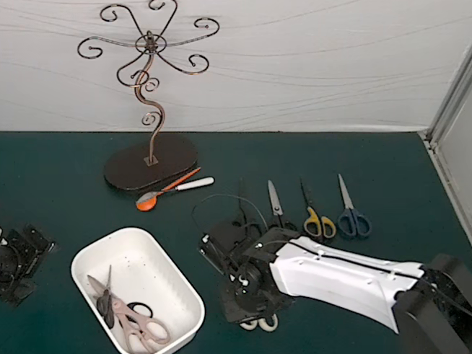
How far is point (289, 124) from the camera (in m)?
1.236
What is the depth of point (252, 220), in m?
1.081
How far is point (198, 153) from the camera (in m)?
1.205
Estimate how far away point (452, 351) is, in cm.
49.7
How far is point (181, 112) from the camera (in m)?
1.230
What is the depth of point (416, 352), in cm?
50.3
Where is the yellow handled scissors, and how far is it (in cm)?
(316, 226), 107.6 cm
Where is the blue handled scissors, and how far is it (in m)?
(351, 222), 1.074 m
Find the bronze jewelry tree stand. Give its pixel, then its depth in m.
(158, 163), 1.165 m
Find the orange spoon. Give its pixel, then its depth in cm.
(146, 202), 111.2 cm
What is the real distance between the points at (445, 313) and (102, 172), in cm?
76.2
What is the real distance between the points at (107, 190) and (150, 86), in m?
0.265
